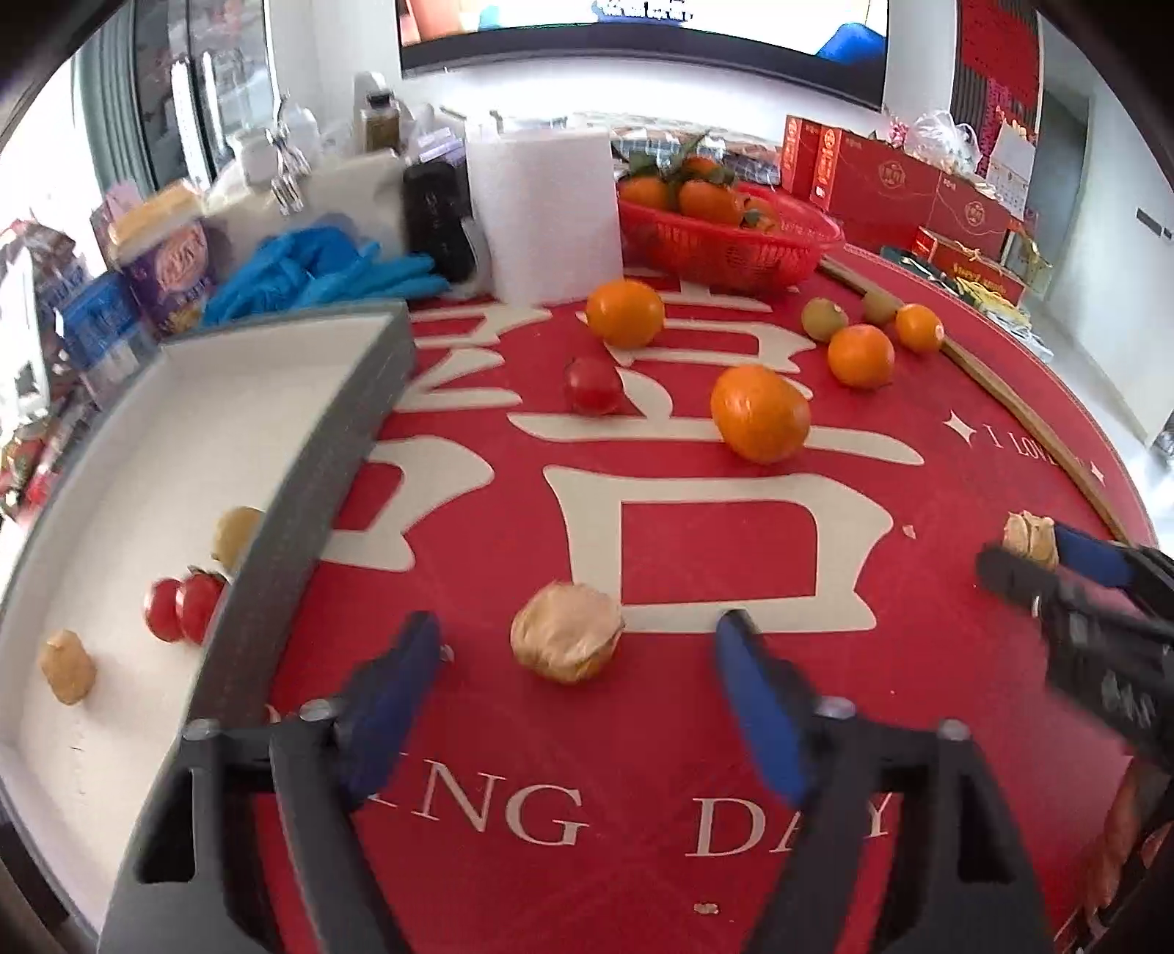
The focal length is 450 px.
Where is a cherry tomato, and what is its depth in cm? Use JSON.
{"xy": [593, 385], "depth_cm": 16.6}
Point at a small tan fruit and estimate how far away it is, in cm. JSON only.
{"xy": [821, 319], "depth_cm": 20.5}
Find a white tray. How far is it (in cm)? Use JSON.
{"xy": [205, 435], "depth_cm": 17.9}
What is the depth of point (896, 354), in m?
0.220
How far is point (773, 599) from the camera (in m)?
0.128
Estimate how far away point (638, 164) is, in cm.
23.2
